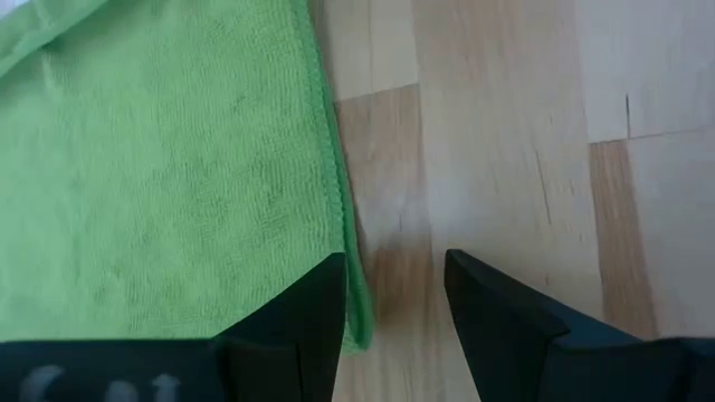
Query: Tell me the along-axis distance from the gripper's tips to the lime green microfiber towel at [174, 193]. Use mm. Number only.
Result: 42
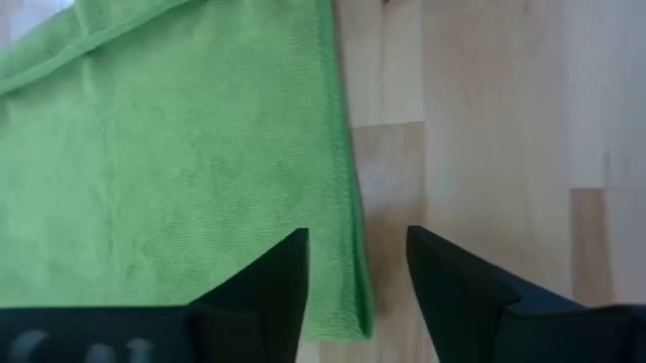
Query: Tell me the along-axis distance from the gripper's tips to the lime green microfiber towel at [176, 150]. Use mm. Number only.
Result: 72
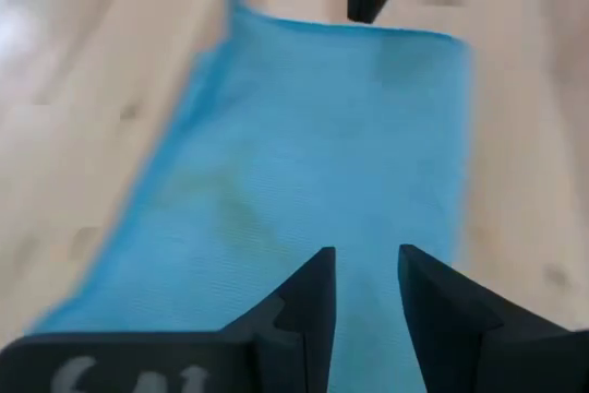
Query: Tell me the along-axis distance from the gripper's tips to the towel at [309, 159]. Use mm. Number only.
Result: 81
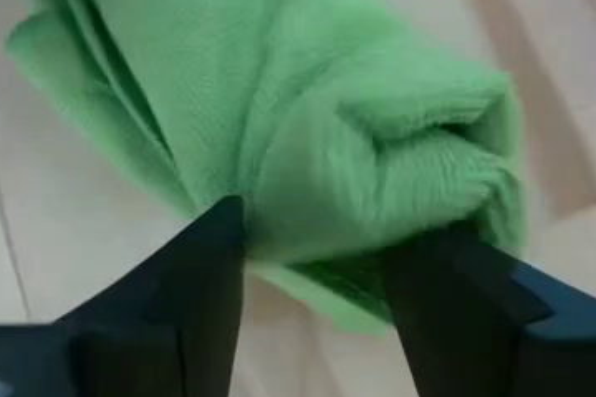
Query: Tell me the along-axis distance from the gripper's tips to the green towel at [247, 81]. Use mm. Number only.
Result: 30
